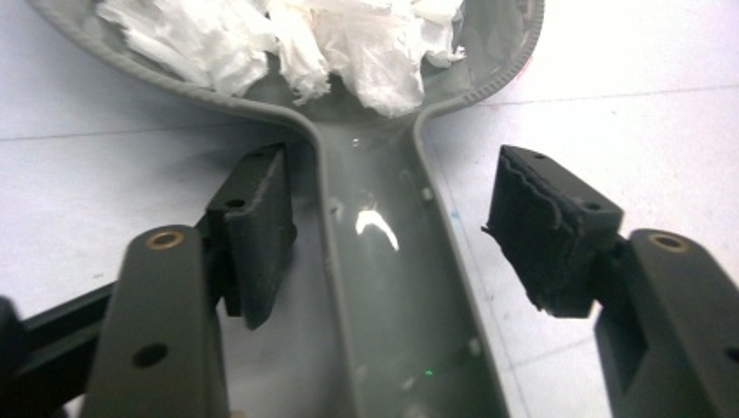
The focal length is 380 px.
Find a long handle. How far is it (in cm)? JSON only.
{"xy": [422, 370], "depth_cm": 7.9}
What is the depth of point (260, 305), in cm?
7.8
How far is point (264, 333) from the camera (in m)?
0.099
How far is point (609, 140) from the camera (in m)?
0.159
